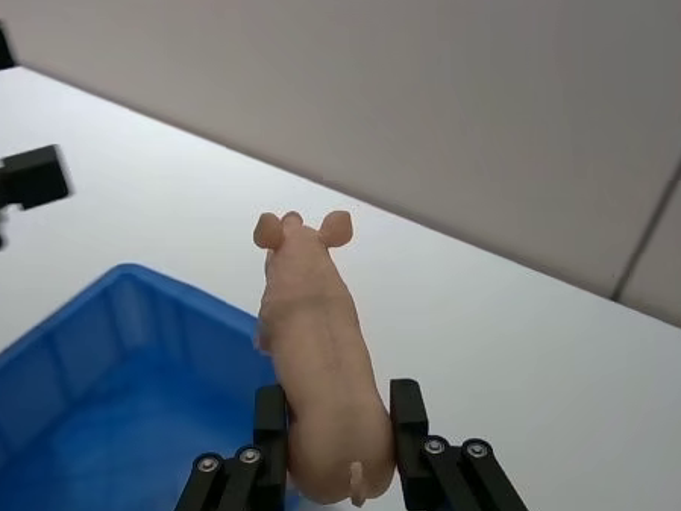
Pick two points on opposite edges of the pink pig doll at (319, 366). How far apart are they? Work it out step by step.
True span ≈ 8.9 cm
Endpoints: (292, 212), (344, 500)
Span in the image = √((344 − 292)² + (500 − 212)²) = 293 px
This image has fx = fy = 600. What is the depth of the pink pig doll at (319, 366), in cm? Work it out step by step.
Distance = focal length × true span ÷ span in the image = 600 × 8.9 ÷ 293 = 18.2 cm
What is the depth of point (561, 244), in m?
0.50
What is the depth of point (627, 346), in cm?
45.2
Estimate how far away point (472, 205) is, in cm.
52.9
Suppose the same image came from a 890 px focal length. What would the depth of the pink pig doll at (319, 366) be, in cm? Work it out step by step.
Distance = focal length × true span ÷ span in the image = 890 × 8.9 ÷ 293 = 27.0 cm
